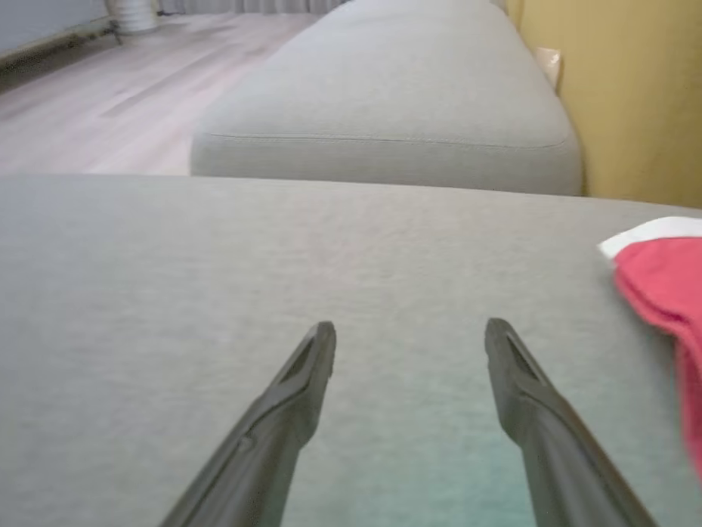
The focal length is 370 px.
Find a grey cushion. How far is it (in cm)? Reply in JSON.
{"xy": [402, 97], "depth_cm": 51.3}
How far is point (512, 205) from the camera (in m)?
0.288
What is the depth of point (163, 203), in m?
0.279
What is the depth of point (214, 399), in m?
0.161
